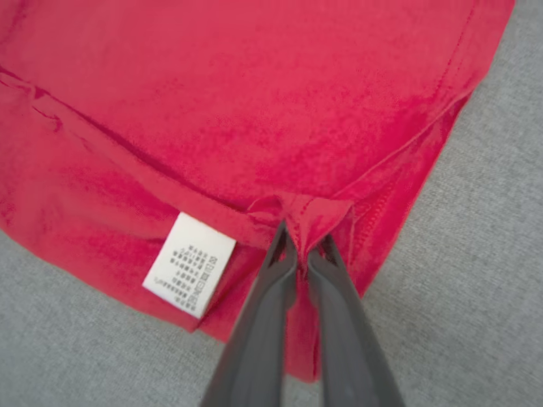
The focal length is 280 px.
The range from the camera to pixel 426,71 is 12.9 cm.
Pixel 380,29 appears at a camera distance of 13.7 cm.
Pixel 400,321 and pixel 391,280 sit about 1.7 cm from each other.
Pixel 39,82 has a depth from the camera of 16.9 cm.
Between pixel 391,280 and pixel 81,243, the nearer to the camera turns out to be pixel 391,280.
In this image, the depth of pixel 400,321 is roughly 11.6 cm.
